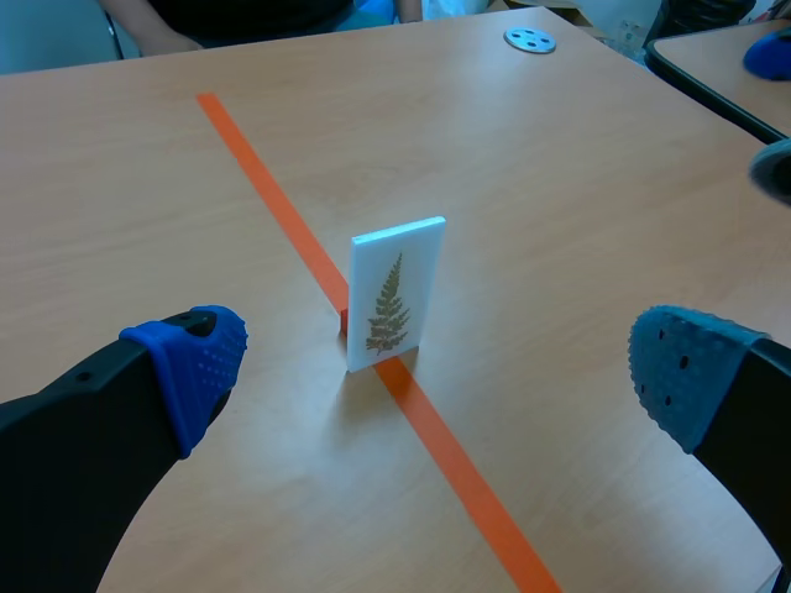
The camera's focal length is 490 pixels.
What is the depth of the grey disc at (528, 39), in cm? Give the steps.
Physical span ≈ 6.9 cm
Edges: (504, 33), (555, 46)
Span in pixels = √((555 − 504)² + (46 − 33)²) = 53 px
Depth = focal length × physical span ÷ span in pixels = 490 × 6.9 ÷ 53 = 63.8 cm
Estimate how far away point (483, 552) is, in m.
0.263
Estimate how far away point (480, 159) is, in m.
0.473
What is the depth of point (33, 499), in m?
0.063
